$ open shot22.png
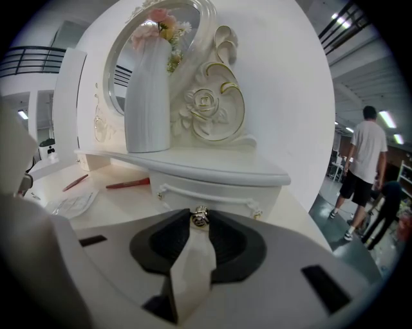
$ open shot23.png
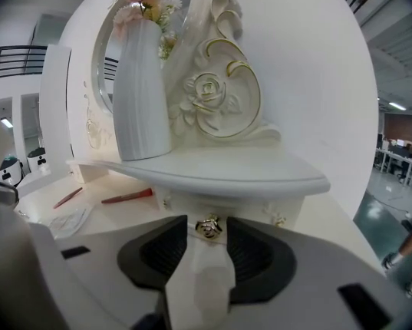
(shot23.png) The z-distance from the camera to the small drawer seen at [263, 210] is 89 mm.
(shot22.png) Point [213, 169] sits 94 mm from the camera.
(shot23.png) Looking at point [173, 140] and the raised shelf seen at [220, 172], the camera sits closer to the raised shelf seen at [220, 172].
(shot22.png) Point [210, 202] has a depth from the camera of 108 mm.
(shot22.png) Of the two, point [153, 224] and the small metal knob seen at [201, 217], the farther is the small metal knob seen at [201, 217].
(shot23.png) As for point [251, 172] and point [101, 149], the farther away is point [101, 149].
